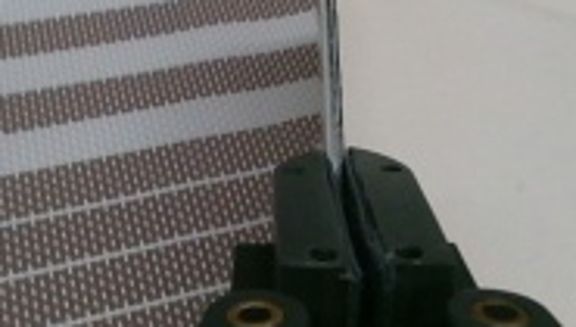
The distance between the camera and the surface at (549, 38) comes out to 7 inches.
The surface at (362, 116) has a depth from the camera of 6 inches.
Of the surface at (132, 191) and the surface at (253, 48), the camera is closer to the surface at (132, 191).
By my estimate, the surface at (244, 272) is 3 inches from the camera.
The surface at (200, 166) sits 6 inches from the camera.
